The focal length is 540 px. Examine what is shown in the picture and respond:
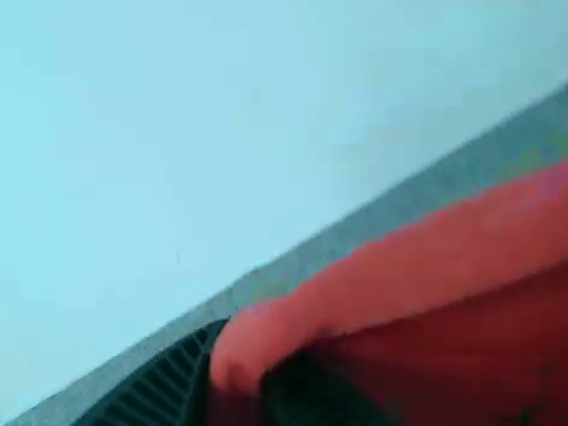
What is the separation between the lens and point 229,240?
1.877ft

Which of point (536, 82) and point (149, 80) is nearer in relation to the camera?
point (149, 80)

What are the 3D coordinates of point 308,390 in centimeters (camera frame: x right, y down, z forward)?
(0.5, 3.5, 10.7)

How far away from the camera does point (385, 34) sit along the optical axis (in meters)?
0.494

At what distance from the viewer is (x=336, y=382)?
108 millimetres

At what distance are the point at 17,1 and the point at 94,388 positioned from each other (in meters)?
0.419

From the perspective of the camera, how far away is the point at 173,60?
46.1 cm

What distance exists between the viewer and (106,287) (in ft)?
1.865

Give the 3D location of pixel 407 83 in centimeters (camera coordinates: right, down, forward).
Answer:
(11.6, -12.1, 52.4)

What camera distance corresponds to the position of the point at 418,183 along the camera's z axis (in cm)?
58.6

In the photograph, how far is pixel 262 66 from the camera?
48.3 cm

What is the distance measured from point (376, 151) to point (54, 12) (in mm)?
313

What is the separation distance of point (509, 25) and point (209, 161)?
30.1 centimetres

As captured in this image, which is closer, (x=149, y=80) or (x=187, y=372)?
(x=187, y=372)

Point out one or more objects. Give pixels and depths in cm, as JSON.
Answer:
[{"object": "pale wall", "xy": [187, 96], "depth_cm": 47.9}]

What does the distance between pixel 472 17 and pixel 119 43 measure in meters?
0.308

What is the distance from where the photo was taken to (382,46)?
49.9 cm

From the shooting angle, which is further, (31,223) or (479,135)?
(479,135)
